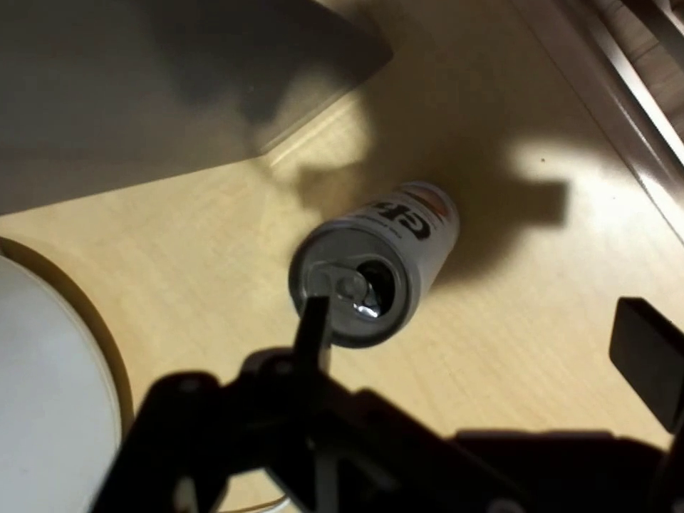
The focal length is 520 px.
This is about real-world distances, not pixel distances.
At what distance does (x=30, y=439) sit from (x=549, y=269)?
0.366m

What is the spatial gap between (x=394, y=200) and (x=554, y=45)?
140 millimetres

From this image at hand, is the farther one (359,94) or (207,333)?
(207,333)

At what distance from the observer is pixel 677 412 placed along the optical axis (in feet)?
0.409

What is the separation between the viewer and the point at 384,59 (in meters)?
0.318

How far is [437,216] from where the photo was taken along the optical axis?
27.6cm

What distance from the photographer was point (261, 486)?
44.2 centimetres

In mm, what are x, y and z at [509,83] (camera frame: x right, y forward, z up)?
(101, 309, 104)

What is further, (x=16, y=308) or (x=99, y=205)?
(x=99, y=205)

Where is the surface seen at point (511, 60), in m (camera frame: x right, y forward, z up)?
(0.101, 0.306, 0.116)

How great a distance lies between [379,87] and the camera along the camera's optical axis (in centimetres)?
33.5

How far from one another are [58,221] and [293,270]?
0.312 m

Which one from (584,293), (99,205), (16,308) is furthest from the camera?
(99,205)

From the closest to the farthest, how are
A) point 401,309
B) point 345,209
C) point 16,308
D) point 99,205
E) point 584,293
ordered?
point 401,309
point 584,293
point 345,209
point 16,308
point 99,205

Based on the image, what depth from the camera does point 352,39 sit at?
0.834ft

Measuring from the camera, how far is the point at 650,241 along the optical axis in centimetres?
30.3

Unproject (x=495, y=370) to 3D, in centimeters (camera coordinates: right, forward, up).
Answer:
(10.6, 35.4, -7.9)

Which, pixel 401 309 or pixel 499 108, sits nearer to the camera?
pixel 401 309

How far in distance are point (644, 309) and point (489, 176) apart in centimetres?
19.6

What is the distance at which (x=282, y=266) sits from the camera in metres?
0.389

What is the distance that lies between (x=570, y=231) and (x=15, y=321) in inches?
15.21

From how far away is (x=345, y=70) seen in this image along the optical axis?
289 millimetres

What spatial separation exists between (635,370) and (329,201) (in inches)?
9.87
